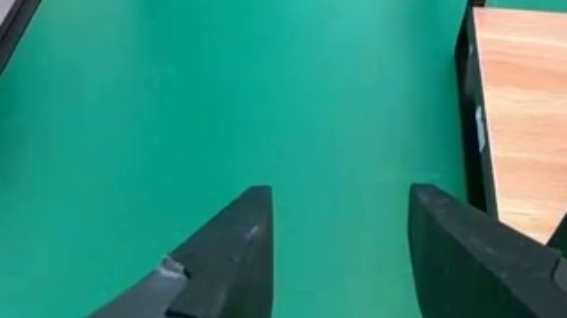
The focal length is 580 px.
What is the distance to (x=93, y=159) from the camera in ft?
1.172

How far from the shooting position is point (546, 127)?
11.72 inches

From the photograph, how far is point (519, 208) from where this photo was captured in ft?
0.891

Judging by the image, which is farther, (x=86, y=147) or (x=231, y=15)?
(x=231, y=15)

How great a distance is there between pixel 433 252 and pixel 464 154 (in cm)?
27.5

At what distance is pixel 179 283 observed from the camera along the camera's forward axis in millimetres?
68

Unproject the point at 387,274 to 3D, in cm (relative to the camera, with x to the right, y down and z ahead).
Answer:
(5.4, 5.9, 30.6)

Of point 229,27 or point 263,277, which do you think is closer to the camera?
point 263,277

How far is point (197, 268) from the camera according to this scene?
7.1 cm

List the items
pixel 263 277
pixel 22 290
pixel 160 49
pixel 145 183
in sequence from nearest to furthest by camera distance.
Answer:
pixel 263 277 < pixel 22 290 < pixel 145 183 < pixel 160 49

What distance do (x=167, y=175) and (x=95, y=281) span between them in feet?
0.244

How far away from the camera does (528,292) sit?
6.7 centimetres

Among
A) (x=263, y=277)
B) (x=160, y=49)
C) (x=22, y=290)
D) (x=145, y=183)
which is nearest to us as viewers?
(x=263, y=277)

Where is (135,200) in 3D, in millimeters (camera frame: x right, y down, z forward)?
(-85, 24, 338)

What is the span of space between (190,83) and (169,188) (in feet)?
0.286

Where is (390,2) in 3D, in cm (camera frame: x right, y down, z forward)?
(8.2, -12.0, 43.6)

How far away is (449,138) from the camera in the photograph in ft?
1.180

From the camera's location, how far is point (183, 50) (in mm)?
417

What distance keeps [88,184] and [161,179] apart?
4.3 centimetres

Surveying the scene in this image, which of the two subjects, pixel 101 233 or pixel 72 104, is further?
pixel 72 104

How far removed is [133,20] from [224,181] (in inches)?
6.68

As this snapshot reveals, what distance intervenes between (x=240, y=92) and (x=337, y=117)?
0.068 metres

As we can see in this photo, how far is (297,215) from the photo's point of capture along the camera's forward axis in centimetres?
33.1
